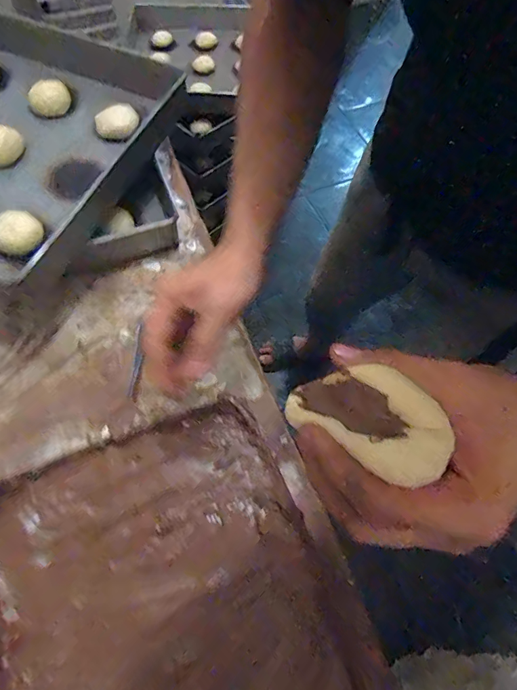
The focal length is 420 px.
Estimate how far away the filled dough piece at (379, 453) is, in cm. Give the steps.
Opposite edges: (297, 387), (443, 474)
Physical span ≈ 8.7 cm
Apparent span = √((443 - 297)² + (474 - 387)²) = 170 px
Distance from the camera = focal length × physical span / apparent span = 420 × 8.7 / 170 = 21.5 cm
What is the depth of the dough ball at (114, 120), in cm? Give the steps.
Opposite edges: (93, 121), (140, 121)
Physical span ≈ 6.7 cm
Apparent span = 140 - 93 = 47 px
Distance from the camera = focal length × physical span / apparent span = 420 × 6.7 / 47 = 59.9 cm
